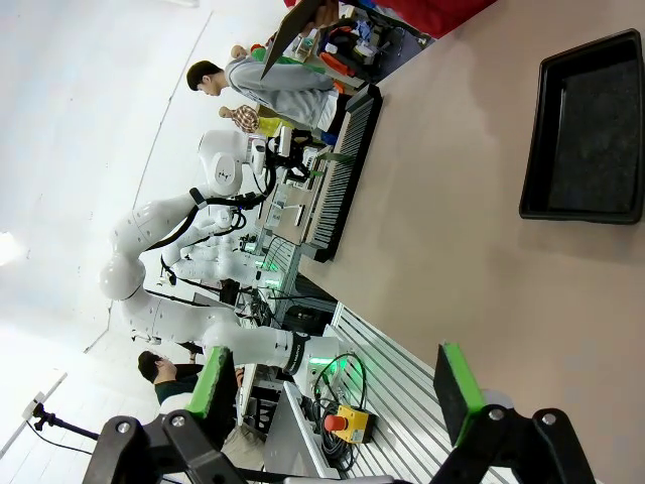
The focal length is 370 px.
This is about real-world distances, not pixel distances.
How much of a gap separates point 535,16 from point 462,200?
300mm

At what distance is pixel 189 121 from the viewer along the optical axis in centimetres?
449.1

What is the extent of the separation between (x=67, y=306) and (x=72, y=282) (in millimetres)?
392

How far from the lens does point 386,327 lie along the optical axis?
57.2cm

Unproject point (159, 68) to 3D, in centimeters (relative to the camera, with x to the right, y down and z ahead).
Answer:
(-226.0, -250.8, 420.9)

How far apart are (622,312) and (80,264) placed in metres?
5.622

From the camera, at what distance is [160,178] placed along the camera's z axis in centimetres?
454.4

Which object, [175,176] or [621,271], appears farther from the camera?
[175,176]

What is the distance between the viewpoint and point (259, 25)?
4.434m

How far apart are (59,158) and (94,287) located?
76.21 inches

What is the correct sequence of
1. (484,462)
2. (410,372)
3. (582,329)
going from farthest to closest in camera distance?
(410,372) → (582,329) → (484,462)

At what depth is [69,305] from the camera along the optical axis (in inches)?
174.69

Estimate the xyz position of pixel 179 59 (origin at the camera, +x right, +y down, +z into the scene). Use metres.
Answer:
(-1.985, -2.622, 4.259)

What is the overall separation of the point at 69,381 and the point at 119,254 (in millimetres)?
3528

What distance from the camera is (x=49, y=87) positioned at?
12.351 feet

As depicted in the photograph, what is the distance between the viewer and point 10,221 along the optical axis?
12.846 ft

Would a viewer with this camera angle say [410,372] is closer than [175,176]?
Yes

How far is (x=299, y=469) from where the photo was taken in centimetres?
91.8

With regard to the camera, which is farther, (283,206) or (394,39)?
(394,39)

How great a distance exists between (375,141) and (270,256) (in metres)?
2.080

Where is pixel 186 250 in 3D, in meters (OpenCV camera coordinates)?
(-0.858, 0.004, 2.169)

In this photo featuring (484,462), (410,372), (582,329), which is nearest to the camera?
(484,462)

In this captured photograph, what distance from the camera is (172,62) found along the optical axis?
13.907 feet
